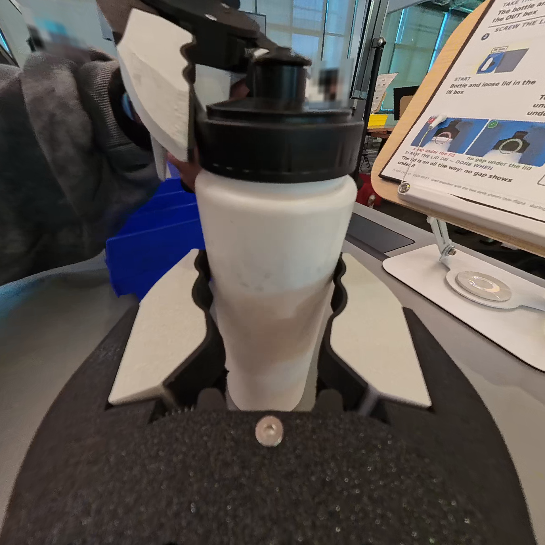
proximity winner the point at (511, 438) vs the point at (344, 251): The point at (511, 438)
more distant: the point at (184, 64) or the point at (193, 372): The point at (184, 64)
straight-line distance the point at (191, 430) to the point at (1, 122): 28 cm
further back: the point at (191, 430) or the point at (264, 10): The point at (264, 10)
